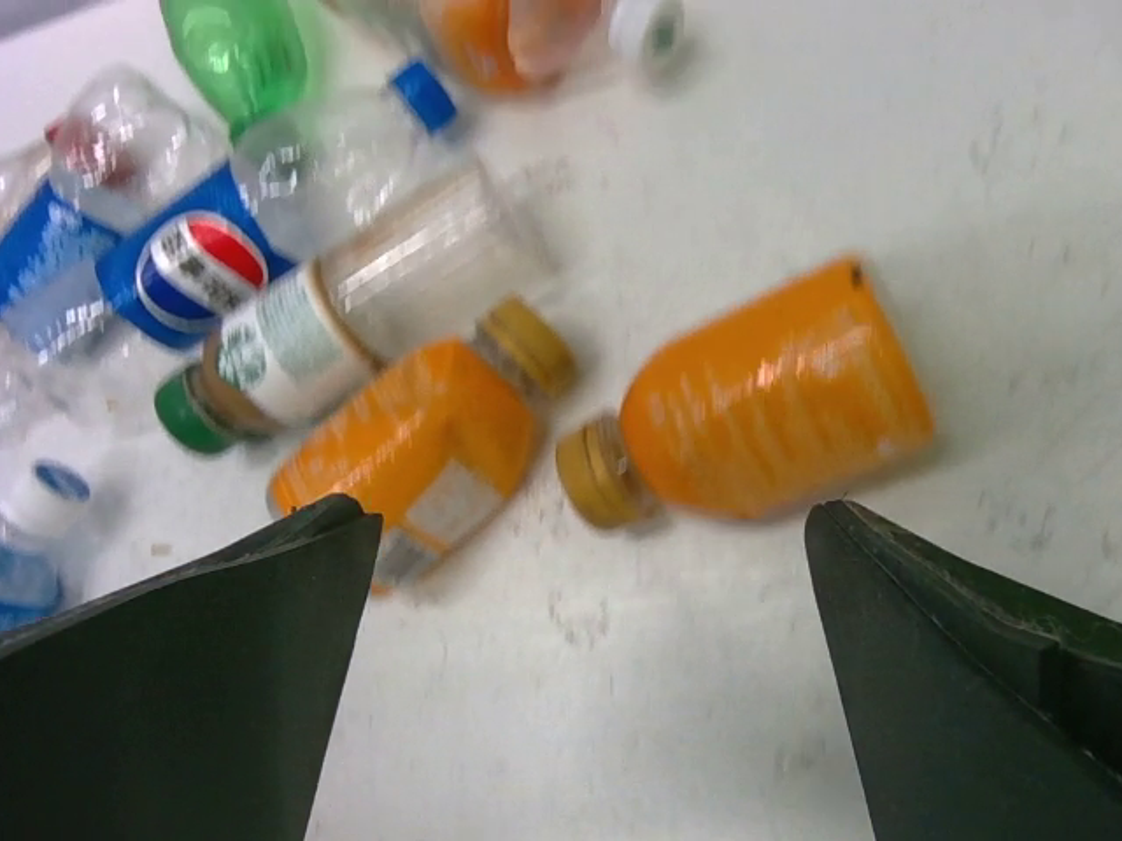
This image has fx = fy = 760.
Laying a cloth over one half of the frame, right or left, which half leaves the orange bottle near column 772, row 407 covered? -> right
If we cropped this photo down to only its right half, would the orange bottle near column 772, row 407 still be in it? -> yes
